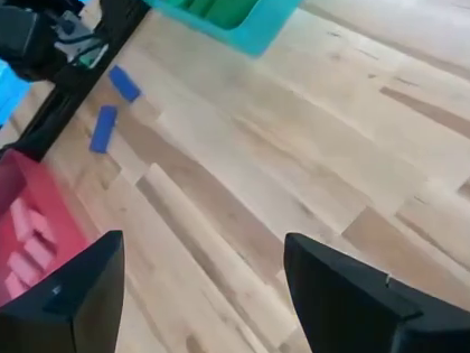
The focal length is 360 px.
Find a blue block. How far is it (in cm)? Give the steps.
Pixel: (107, 111)
Edges: (98, 151), (110, 106)
Span in the image = sqrt((110 - 98)^2 + (151 - 106)^2) = 47 px
Actual span ≈ 7.8 cm
Depth = focal length * actual span / span in the image = 360 * 7.8 / 47 = 59.7 cm
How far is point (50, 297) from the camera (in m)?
0.07
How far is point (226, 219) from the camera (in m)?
0.42
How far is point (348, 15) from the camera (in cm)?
40.4
